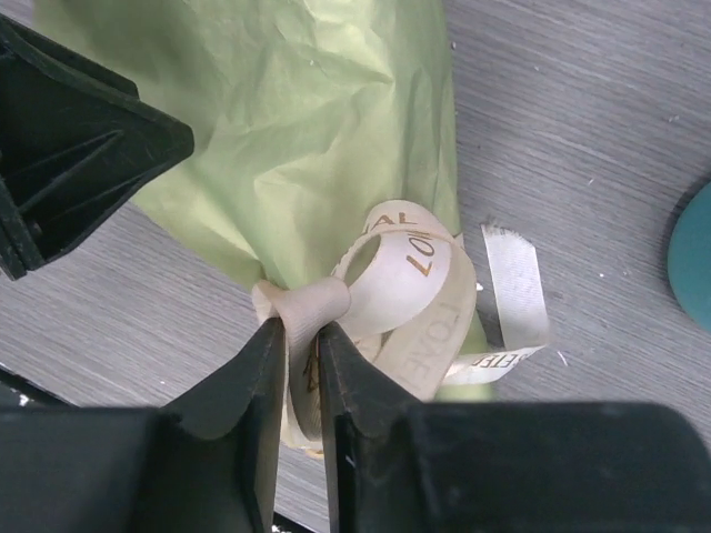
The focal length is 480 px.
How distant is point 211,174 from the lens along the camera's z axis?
0.672ft

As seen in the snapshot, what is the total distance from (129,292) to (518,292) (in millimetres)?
237

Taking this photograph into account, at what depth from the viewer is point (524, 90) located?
0.860ft

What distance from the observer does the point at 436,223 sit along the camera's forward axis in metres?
0.187

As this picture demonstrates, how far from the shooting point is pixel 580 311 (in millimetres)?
278

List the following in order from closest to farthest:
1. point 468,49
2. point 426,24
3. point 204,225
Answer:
1. point 426,24
2. point 204,225
3. point 468,49

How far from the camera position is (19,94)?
0.401 feet

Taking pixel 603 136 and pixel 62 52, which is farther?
pixel 603 136

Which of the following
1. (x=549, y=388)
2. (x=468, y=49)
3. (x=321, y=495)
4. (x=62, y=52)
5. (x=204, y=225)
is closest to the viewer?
(x=62, y=52)

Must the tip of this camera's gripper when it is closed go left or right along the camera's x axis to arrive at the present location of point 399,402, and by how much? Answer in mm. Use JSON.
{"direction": "right", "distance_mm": 25}

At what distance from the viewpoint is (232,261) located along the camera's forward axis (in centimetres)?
23.0

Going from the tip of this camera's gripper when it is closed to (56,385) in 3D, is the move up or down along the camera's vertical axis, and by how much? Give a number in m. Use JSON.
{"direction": "down", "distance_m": 0.063}

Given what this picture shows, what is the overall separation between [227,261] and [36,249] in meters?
0.101

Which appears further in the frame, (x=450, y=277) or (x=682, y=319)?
(x=682, y=319)

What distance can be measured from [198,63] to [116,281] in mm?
166

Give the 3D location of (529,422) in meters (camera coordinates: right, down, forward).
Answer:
(0.012, 0.011, 0.035)

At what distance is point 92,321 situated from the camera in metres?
0.302

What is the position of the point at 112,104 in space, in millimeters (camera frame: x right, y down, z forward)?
(-79, -53, 150)

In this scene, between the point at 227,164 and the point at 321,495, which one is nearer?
the point at 227,164

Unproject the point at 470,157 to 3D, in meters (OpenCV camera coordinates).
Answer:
(0.062, -0.059, 0.269)

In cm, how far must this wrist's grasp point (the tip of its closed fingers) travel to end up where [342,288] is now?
1.9

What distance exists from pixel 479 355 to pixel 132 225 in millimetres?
217

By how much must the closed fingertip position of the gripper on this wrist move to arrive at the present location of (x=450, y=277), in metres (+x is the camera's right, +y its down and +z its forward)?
(0.052, -0.016, 0.034)

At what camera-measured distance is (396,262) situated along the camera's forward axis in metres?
0.168

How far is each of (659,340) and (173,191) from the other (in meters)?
0.268

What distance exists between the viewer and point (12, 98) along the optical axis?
12.1 cm

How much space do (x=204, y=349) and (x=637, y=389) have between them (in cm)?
25.4
